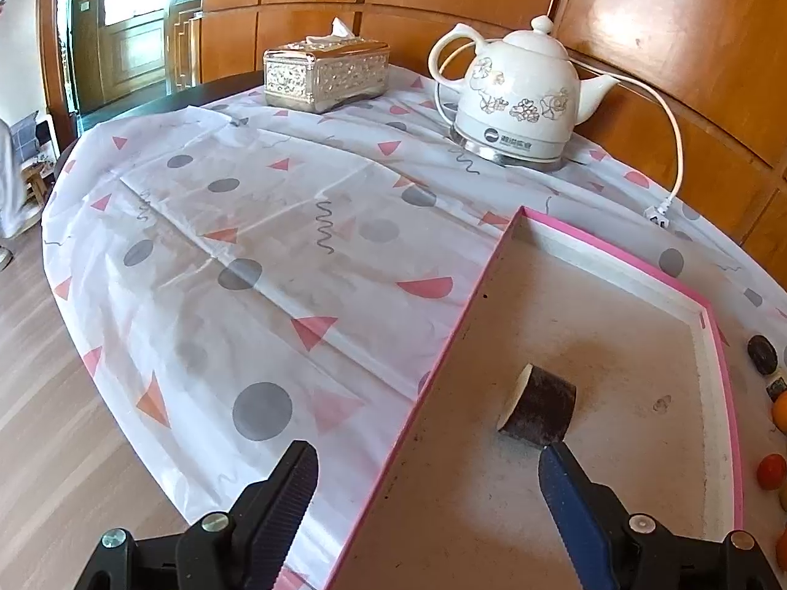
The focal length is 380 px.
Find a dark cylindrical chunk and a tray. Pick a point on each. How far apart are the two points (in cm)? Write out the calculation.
Dark cylindrical chunk: pixel (537, 414), depth ≈ 16.0 cm
Tray: pixel (452, 583), depth ≈ 13.5 cm
Offset across the image ≈ 7.9 cm
Depth offset = 16.0 − 13.5 = 2.5 cm
Distance = √(offset across the image² + depth offset²) = √(7.9² + 2.5²) = 8.3 cm
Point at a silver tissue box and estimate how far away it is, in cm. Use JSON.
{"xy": [315, 73], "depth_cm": 40.1}
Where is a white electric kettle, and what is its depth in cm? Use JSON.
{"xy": [523, 96], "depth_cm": 34.8}
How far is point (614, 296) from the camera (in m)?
0.279
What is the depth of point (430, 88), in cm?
54.4
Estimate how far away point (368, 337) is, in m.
0.212
